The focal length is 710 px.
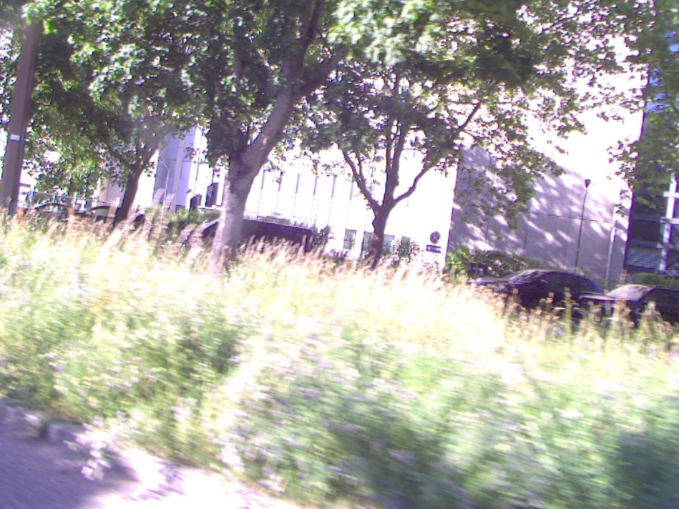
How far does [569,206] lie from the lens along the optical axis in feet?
108

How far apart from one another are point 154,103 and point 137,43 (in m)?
1.92

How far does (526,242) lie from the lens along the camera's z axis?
33.5m

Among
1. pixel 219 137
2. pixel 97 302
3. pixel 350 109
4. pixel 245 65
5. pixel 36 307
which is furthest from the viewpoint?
pixel 245 65

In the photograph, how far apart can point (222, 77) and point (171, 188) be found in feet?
196

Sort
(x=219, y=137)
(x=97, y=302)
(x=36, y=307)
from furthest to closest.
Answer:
1. (x=219, y=137)
2. (x=36, y=307)
3. (x=97, y=302)

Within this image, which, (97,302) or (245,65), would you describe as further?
(245,65)

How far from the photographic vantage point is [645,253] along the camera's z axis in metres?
31.8

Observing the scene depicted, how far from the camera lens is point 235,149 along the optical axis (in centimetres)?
1375

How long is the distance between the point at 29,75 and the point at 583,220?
24552 mm

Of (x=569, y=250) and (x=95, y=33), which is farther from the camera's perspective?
(x=569, y=250)

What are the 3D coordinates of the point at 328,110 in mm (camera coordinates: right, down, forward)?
(-201, -2454, 12379)

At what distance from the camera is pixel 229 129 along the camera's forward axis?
13.7 m

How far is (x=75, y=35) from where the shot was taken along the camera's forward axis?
41.6 feet

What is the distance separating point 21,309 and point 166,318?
1679 millimetres

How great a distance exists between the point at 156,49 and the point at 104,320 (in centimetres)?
1255

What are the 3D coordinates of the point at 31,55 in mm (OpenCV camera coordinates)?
(-7739, -4819, 17382)

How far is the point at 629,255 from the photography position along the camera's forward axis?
31.9m

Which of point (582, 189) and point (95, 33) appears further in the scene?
point (582, 189)

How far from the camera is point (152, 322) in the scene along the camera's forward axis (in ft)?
16.5

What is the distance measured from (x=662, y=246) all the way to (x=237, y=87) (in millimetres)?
23759

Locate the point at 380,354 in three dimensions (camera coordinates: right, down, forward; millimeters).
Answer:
(318, 768, 5688)

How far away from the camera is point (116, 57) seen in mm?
12606
